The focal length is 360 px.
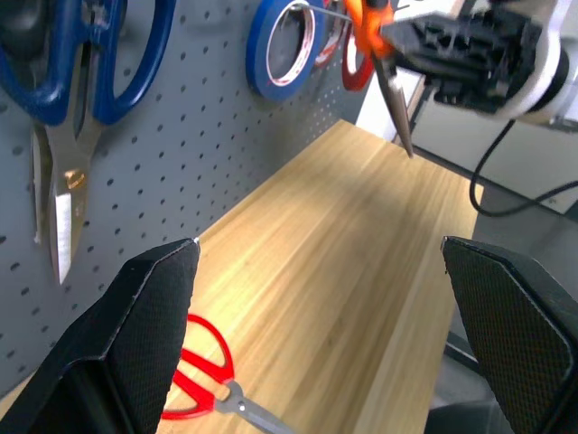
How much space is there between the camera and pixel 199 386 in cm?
29.4

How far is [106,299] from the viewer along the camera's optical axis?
2.64 inches

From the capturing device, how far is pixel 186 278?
0.305 feet

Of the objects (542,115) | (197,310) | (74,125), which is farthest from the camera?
(197,310)

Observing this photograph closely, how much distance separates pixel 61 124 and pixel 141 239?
0.169 metres

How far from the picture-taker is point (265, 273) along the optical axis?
0.389 meters

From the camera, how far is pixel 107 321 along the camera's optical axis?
0.062 metres

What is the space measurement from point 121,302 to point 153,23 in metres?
0.168

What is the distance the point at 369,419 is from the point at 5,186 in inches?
12.48

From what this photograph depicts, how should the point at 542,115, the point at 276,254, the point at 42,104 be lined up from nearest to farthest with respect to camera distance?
the point at 42,104, the point at 542,115, the point at 276,254

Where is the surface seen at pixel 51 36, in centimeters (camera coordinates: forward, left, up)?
(14.1, 9.5, 7.4)

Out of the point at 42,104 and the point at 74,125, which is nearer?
the point at 42,104

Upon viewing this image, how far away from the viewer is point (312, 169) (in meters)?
0.549

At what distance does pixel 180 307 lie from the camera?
87mm

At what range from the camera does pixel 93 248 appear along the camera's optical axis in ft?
0.880

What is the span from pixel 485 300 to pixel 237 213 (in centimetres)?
37.9

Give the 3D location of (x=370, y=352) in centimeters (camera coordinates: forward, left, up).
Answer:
(35.0, -8.3, -13.3)

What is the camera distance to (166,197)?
31.7 cm

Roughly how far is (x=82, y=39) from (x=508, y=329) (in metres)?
0.181

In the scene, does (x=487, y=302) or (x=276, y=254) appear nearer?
(x=487, y=302)

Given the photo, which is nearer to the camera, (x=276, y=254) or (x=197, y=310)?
(x=197, y=310)

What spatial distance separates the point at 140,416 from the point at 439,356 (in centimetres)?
36.6

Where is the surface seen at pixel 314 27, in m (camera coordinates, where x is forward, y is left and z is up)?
(0.361, -0.028, 0.197)
